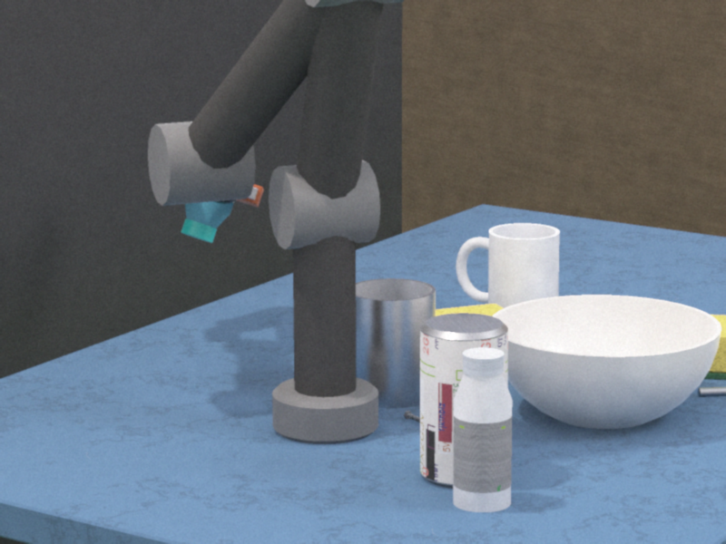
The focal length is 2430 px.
[request] Looking at this photo, what's the depth of the bottle located at (482,434)?
A: 176 cm
B: 324 cm
[reply] A
[request] Straight-line distance, the bottle located at (482,434) to the spot at (452,346)?
A: 11 cm
B: 7 cm
[reply] B
[request] Is the bowl located at (607,378) less than 100 cm from the camera?
A: Yes
B: No
[reply] B
[request] Work out how far the mug located at (392,336) is from the camera's viewpoint.
A: 56 cm
B: 381 cm
C: 106 cm
D: 201 cm
[reply] D
[request] Camera distance of the spot at (551,234)?
A: 335 cm
B: 227 cm
[reply] B
[request] Along the optical axis, what's the offset from the spot at (452,346) to the spot at (53,241)?
A: 53 cm
B: 8 cm
C: 15 cm
D: 29 cm
[reply] A
